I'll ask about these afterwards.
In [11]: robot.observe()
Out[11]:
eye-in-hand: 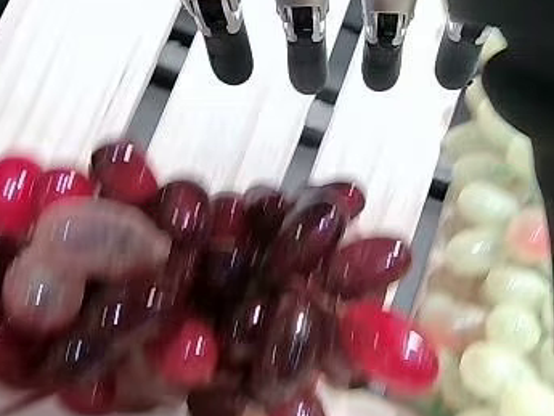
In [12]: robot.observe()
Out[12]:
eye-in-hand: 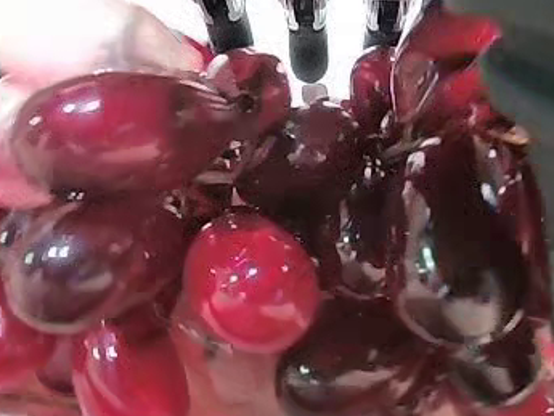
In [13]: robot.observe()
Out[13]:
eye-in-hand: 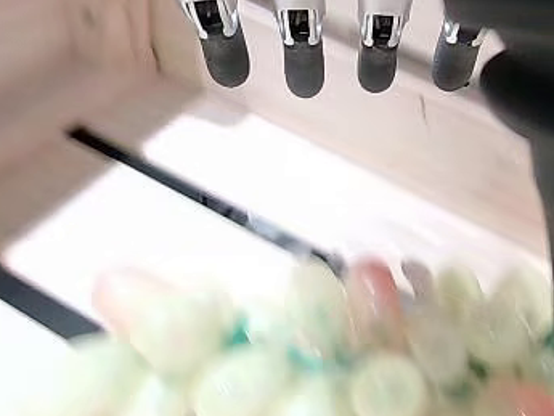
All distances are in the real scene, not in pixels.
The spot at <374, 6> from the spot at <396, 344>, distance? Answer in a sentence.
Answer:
The distance is about 4.2 inches.
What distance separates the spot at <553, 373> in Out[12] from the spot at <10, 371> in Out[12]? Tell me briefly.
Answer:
Somewhere around 4.2 inches.
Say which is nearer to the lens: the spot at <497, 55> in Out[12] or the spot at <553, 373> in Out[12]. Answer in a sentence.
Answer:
The spot at <497, 55> in Out[12] is in front.
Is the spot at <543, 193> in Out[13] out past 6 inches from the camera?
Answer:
No
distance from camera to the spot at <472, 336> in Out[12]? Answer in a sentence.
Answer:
I'd estimate 2.8 inches.
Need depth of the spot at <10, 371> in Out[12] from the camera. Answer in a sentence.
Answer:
It's roughly 4.5 inches from the lens.
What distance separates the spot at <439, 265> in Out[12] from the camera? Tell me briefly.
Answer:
Depth: 2.8 inches.
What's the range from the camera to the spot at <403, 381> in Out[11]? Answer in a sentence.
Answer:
It's about 6.2 inches away.
